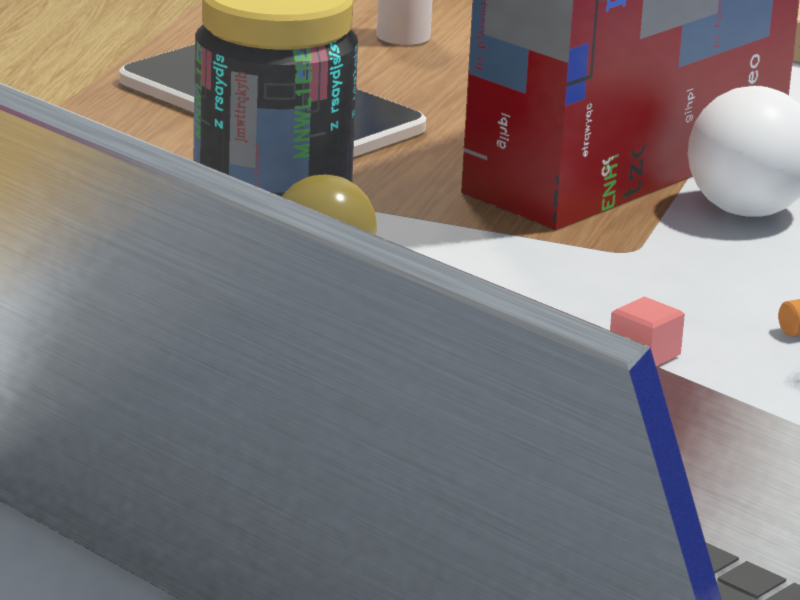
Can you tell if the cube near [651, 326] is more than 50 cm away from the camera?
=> Yep
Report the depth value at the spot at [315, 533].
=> 78.1 cm
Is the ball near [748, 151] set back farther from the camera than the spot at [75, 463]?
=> Yep
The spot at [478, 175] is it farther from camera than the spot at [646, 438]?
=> Yep
